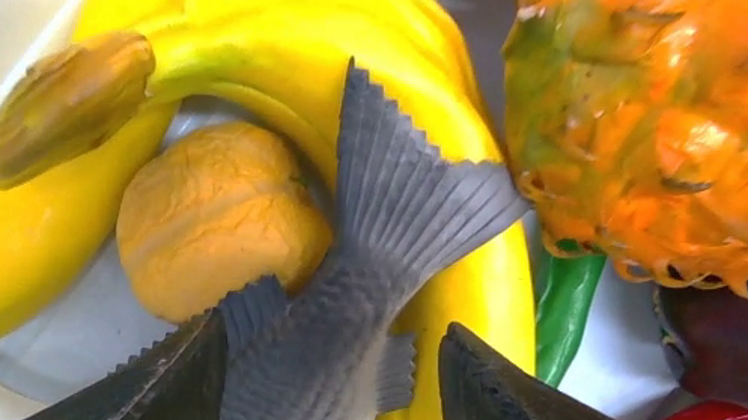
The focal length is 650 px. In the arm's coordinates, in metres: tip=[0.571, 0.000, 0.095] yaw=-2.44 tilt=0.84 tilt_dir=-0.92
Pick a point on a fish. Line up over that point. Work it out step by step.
Fish: pixel (319, 368)
Spot straight below the gripper: (328, 333)
Gap right in the image ≈ -0.002 m
Gap up in the image ≈ -0.009 m
Image right, in the arm's axes = (cos(yaw), sin(yaw)) = (cos(-2.44), sin(-2.44)) = (-0.764, -0.645)
Image up, in the arm's axes = (-sin(yaw), cos(yaw)) = (0.645, -0.764)
Move = gap right × image right + gap up × image up = -0.002 × (-0.764, -0.645) + (-0.009) × (0.645, -0.764) = (-0.004, 0.008) m
Goal = tip + move = (0.571, 0.000) + (-0.004, 0.008) = (0.567, 0.008) m
Length of the move = √((-0.004)² + 0.008²) = 0.009 m
Lined up before moving (within 0.02 m)? 0.009 < 0.02, so yes
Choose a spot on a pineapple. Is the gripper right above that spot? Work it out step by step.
Pineapple: pixel (745, 44)
Spot straight below the gripper: (328, 333)
Gap right in the image ≈ 0.071 m
Gap up in the image ≈ 0.056 m
Image right, in the arm's axes = (cos(yaw), sin(yaw)) = (cos(-2.44), sin(-2.44)) = (-0.764, -0.645)
Image up, in the arm's axes = (-sin(yaw), cos(yaw)) = (0.645, -0.764)
Move = gap right × image right + gap up × image up = 0.071 × (-0.764, -0.645) + 0.056 × (0.645, -0.764) = (-0.018, -0.089) m
Goal = tip + move = (0.571, 0.000) + (-0.018, -0.089) = (0.553, -0.089) m
Length of the move = √((-0.018)² + (-0.089)²) = 0.091 m
Lined up (within 0.02 m)? 0.091 ≥ 0.02, so no
